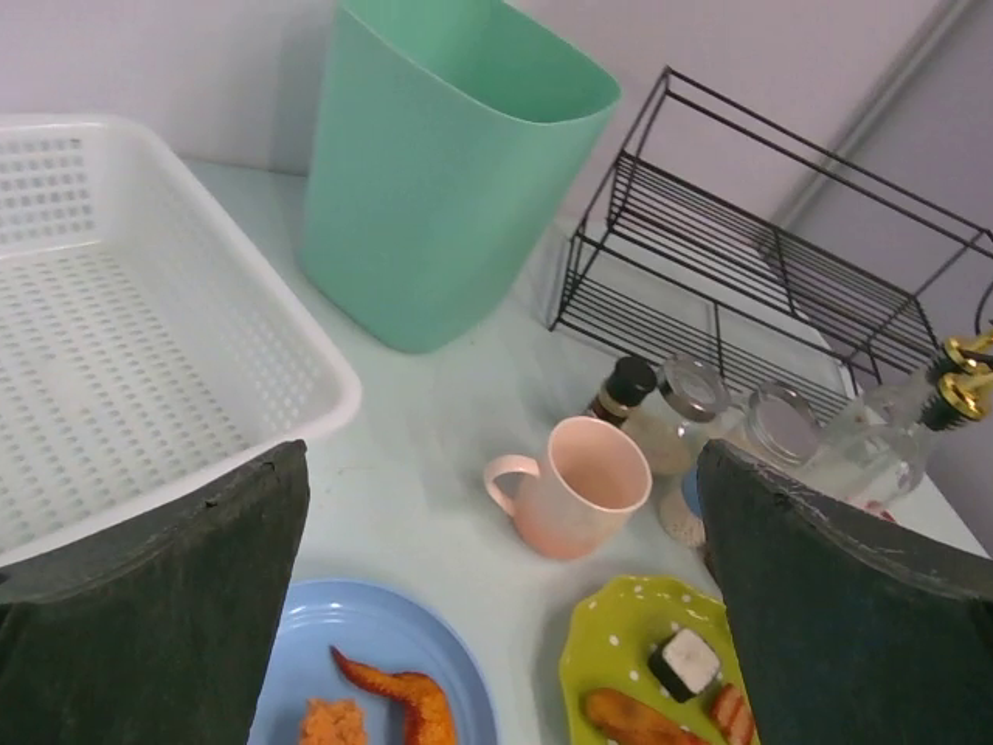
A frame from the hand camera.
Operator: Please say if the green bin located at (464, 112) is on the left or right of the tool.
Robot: left
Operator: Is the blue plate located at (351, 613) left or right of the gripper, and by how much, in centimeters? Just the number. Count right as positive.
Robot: -10.2
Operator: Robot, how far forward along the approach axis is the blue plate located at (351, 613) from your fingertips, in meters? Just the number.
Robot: 0.081
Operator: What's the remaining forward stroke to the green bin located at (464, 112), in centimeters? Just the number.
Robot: 34.4
